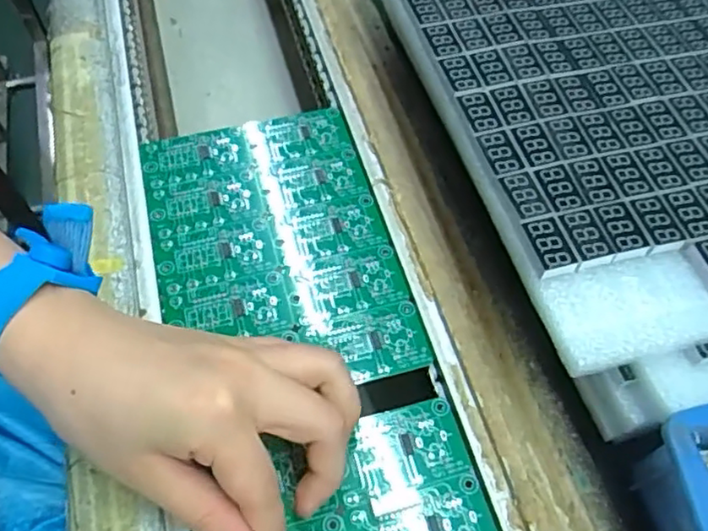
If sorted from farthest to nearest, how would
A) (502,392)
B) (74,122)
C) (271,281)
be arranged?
(74,122) > (271,281) > (502,392)

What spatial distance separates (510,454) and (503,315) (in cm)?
6.8

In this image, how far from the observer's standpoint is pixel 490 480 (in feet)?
0.902

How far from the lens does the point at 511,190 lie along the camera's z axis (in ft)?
0.828

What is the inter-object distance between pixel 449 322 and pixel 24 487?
28.0cm

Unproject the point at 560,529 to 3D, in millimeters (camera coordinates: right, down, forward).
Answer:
(86, 110, 259)

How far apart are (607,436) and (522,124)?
13.7 cm

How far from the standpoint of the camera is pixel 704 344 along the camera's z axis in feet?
0.761

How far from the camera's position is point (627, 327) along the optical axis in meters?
0.227

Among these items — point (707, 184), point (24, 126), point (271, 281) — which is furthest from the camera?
point (24, 126)

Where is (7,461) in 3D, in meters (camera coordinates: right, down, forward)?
(-0.223, 0.126, 0.398)

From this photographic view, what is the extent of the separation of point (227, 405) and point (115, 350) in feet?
0.172

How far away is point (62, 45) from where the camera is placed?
0.413 metres

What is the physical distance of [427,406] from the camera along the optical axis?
29.6 cm

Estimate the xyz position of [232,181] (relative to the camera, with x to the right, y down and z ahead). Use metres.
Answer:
(-0.072, -0.050, 0.368)

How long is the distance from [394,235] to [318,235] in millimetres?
43

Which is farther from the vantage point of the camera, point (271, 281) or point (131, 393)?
point (271, 281)

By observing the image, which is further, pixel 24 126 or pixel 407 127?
pixel 24 126

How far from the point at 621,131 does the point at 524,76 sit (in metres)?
0.050

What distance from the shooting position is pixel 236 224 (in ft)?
1.153

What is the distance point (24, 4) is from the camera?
3.906 feet

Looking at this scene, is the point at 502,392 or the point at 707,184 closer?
the point at 707,184

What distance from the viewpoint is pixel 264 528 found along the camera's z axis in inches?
9.43
